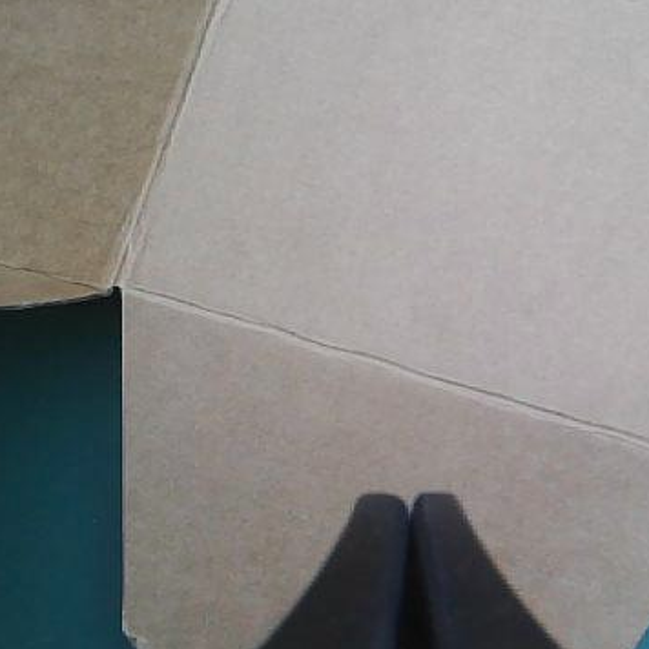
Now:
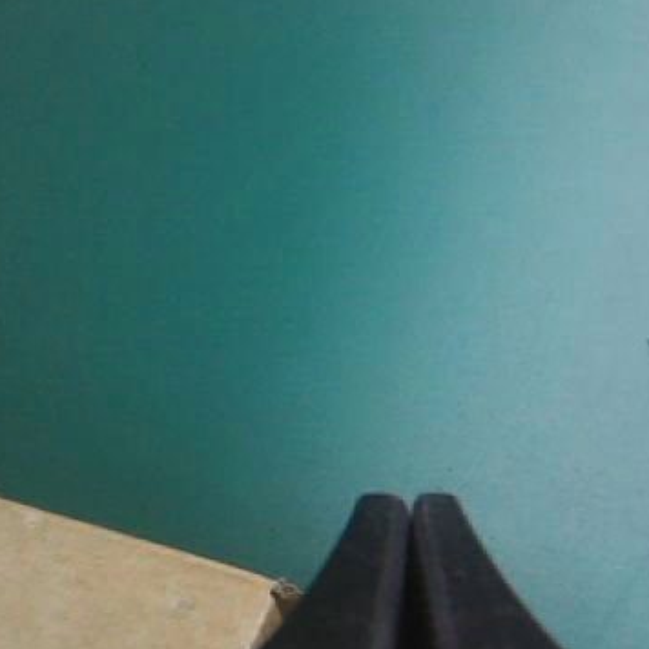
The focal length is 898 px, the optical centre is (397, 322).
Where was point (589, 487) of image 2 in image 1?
out of view
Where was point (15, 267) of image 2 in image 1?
out of view
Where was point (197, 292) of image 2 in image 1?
out of view
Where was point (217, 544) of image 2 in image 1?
out of view
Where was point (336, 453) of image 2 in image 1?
out of view
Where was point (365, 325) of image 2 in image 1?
out of view
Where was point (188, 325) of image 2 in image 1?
out of view
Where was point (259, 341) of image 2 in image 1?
out of view
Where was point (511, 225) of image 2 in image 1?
out of view
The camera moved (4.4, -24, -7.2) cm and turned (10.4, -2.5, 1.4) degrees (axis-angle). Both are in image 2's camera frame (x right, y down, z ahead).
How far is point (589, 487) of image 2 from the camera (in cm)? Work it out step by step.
Match in image 1: out of view, so can't triangulate
Depth by eye ~ 40.1 cm
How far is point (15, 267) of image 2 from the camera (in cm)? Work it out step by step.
Match in image 1: out of view, so can't triangulate
Depth by eye ~ 46.9 cm
